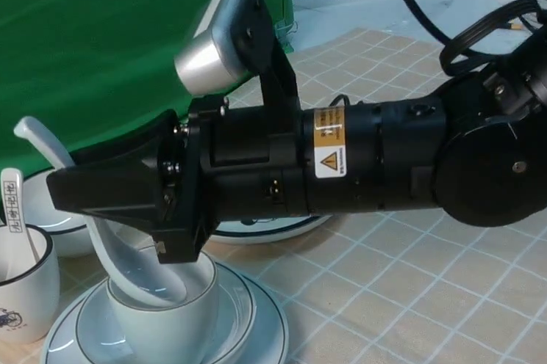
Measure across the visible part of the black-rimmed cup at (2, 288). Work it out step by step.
Real size ≈ 8.8 cm
Edge pixels: (2, 225), (2, 339)
Size in pixels = 339 - 225 = 114 px
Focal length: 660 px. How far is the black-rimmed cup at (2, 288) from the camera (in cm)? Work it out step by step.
Depth = focal length × real size / size in pixels = 660 × 8.8 / 114 = 50.9 cm
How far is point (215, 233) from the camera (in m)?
0.577
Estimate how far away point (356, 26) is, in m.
1.000
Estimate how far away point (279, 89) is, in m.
0.335
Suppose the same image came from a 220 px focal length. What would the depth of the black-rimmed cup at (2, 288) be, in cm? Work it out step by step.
Depth = focal length × real size / size in pixels = 220 × 8.8 / 114 = 17.0 cm
